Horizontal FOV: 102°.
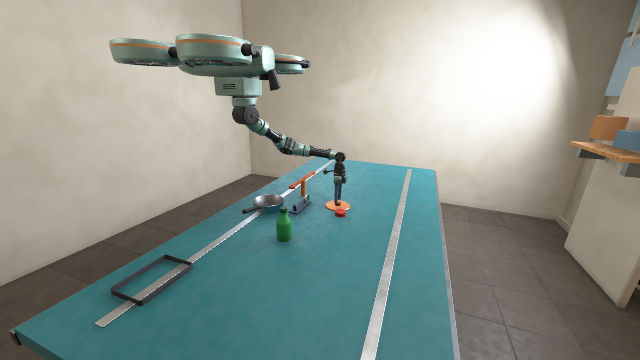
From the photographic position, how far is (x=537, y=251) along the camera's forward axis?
2573 millimetres

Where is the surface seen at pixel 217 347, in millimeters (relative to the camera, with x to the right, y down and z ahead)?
(-260, 425, 657)

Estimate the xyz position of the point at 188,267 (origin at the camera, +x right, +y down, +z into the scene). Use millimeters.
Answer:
(-469, 312, 924)

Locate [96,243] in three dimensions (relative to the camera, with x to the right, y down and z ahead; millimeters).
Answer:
(-2172, 617, 2520)

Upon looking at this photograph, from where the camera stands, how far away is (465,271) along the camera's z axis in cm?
225.3

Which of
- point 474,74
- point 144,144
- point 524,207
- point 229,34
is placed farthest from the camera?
point 229,34

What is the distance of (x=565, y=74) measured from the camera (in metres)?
2.82

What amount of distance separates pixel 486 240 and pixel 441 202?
99.7 cm

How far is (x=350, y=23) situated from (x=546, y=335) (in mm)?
3707

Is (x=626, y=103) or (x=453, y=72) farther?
(x=453, y=72)

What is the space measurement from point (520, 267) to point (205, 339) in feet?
8.83

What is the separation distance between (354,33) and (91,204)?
355.7 centimetres

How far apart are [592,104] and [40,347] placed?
174.41 inches

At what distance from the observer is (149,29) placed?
8.913 feet

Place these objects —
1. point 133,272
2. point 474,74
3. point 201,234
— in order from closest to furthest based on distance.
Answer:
point 133,272, point 201,234, point 474,74

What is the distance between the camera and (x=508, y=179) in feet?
10.85

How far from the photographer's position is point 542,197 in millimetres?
3230

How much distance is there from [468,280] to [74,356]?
7.888 feet

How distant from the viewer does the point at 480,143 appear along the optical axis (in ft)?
10.84

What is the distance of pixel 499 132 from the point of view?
10.483 ft

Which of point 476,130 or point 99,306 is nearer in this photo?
point 99,306

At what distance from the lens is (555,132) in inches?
118.03

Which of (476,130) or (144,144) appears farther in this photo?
(476,130)
